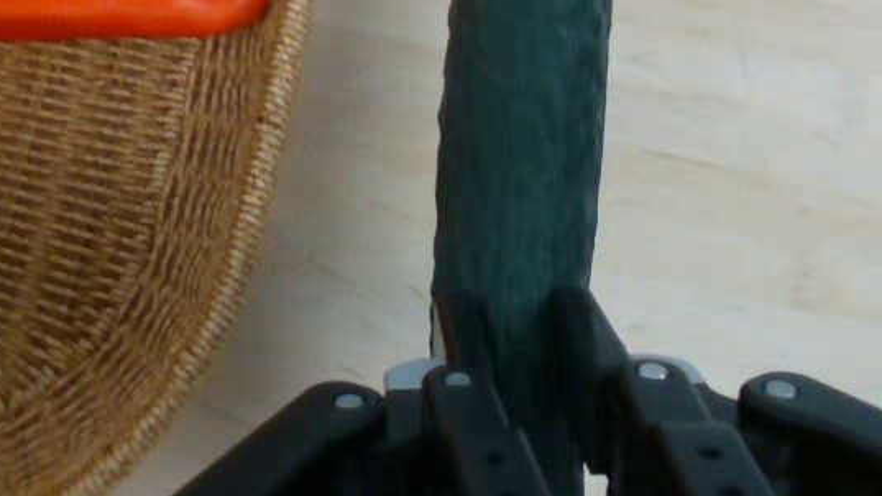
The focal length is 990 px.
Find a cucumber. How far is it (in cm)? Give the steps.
Location: (529, 22)
Edge pixels: (439, 160), (599, 172)
Size in the image = √((599 − 439)² + (172 − 160)²) = 160 px
Physical size ≈ 3.2 cm
Distance from the camera = focal length × physical size / size in the image = 990 × 3.2 / 160 = 19.8 cm
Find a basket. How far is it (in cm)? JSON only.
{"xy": [114, 163], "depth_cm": 36.7}
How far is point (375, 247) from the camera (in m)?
0.37
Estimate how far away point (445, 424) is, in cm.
13.1
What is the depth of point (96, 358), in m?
0.35
